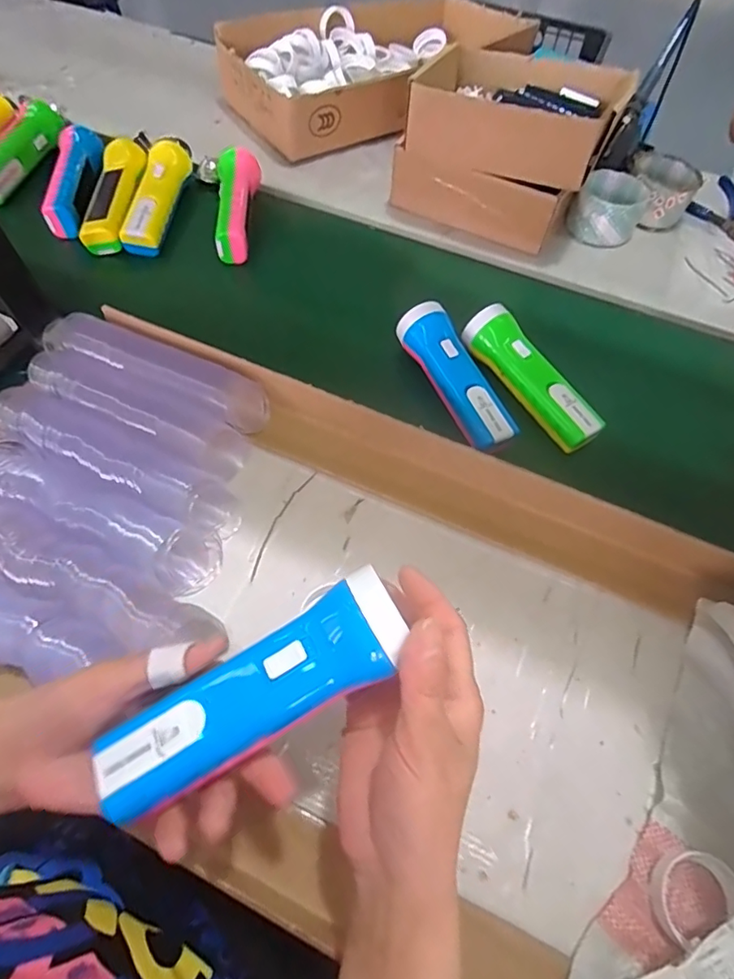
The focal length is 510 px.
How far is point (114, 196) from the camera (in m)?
0.61
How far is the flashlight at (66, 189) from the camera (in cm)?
63.4
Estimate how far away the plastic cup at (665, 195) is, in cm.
65.3
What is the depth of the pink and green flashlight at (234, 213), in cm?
63.0
